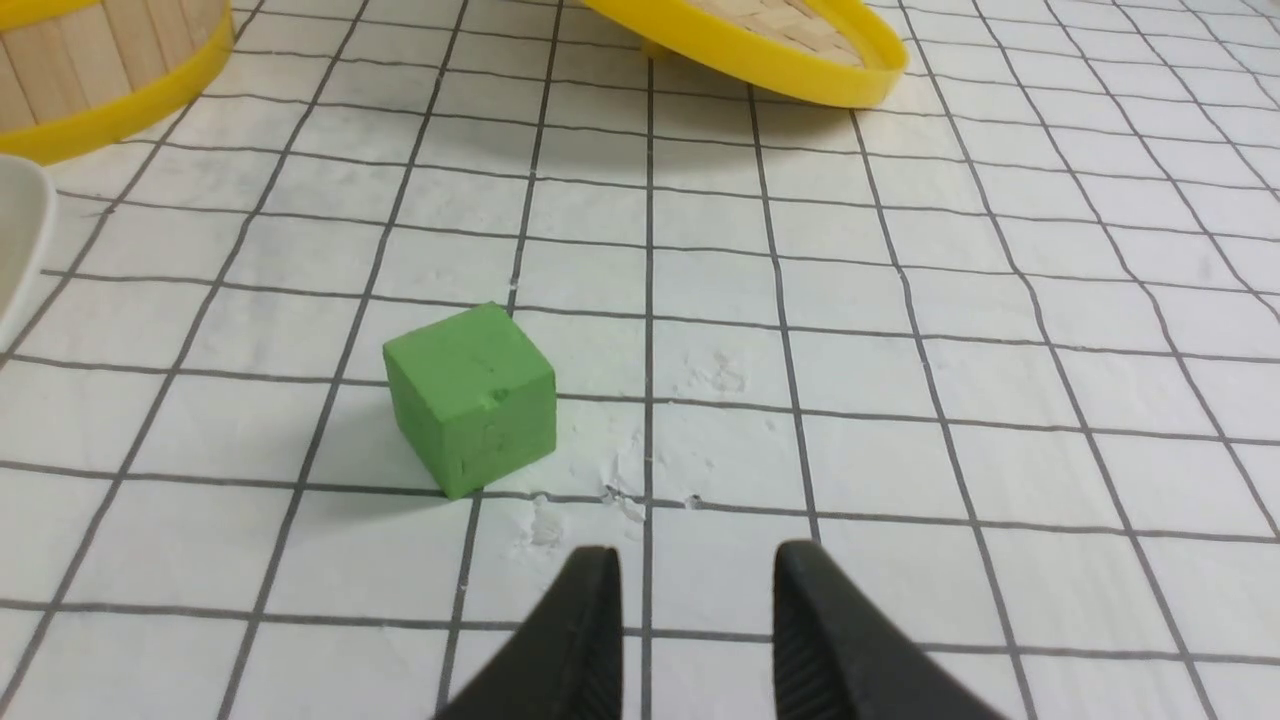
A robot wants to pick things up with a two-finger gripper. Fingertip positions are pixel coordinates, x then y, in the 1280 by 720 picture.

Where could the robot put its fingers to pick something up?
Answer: [[380, 468], [559, 387]]

